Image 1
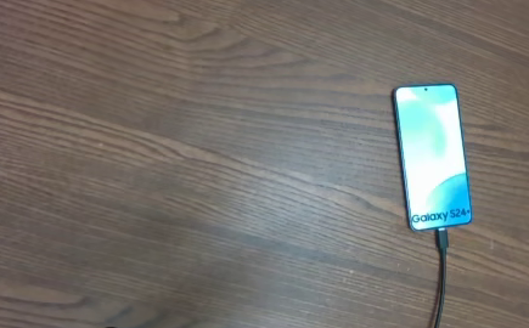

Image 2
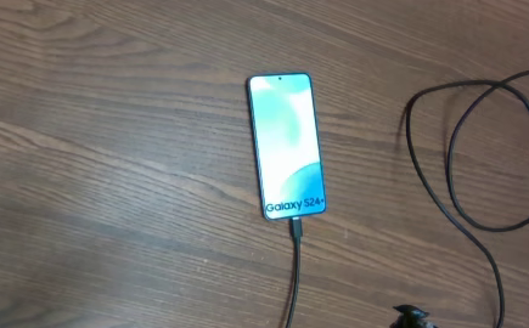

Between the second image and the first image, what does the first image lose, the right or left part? right
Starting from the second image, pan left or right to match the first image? left
